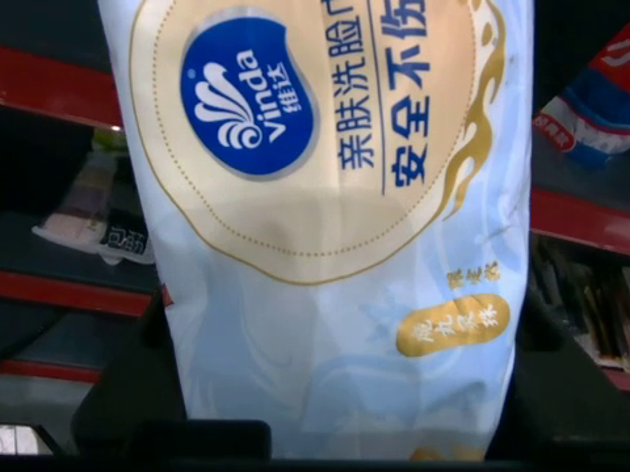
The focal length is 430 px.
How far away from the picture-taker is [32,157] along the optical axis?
0.592 m

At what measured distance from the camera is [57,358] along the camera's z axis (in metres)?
0.925

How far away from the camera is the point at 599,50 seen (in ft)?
1.152

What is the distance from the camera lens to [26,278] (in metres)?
0.611

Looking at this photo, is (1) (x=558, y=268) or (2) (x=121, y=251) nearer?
(2) (x=121, y=251)

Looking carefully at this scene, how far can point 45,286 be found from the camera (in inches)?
24.46

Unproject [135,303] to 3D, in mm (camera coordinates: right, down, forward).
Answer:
(-283, 107, 666)

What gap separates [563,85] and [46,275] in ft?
2.255

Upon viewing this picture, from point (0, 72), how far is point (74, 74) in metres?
0.048

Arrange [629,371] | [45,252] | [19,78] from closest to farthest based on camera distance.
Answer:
[19,78], [45,252], [629,371]

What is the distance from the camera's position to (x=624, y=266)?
0.911 metres

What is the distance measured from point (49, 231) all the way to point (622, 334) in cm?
103.8

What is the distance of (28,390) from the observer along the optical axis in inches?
36.96

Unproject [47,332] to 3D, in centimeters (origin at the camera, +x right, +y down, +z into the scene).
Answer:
(-60.1, 21.7, 93.7)

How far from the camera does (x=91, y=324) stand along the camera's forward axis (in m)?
0.968

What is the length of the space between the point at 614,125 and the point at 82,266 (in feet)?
2.235

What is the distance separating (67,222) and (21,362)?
485mm

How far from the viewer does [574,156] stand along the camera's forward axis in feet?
1.358

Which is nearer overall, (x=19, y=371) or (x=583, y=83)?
(x=583, y=83)

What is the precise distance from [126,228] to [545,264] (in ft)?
2.548

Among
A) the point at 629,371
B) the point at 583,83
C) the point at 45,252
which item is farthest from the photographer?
the point at 629,371

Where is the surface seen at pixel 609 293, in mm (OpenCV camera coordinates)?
(593, 115, 881)

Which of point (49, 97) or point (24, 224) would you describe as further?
point (24, 224)
